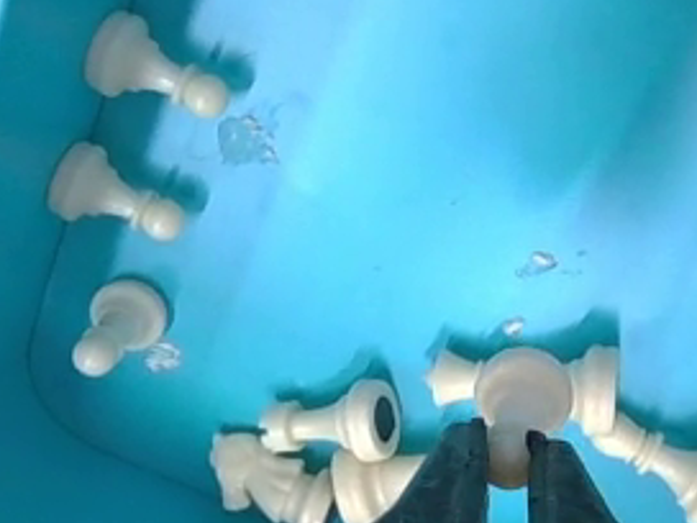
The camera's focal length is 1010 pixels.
Operator: Please give distance of the surface at (221, 91) from the surface at (275, 414). Use a full sentence.
Robot: Measured in 3D, the distance from the surface at (221, 91) to the surface at (275, 414) is 0.071 m.
Operator: If I'm looking through this camera, how far away is the surface at (180, 188)? Use a full sentence.
Robot: From where the picture was taken, the surface at (180, 188) is about 0.214 m away.
Operator: If I'm looking through this camera, how far away is the surface at (39, 365)? Use a full sentence.
Robot: The surface at (39, 365) appears at a camera distance of 0.238 m.
Operator: The surface at (193, 8) from the surface at (442, 383), distance? Use a full sentence.
Robot: The straight-line distance between the surface at (193, 8) and the surface at (442, 383) is 0.087 m.
Operator: What's the camera's distance to the surface at (193, 8)? Use a full sentence.
Robot: The scene depth at the surface at (193, 8) is 0.198 m.
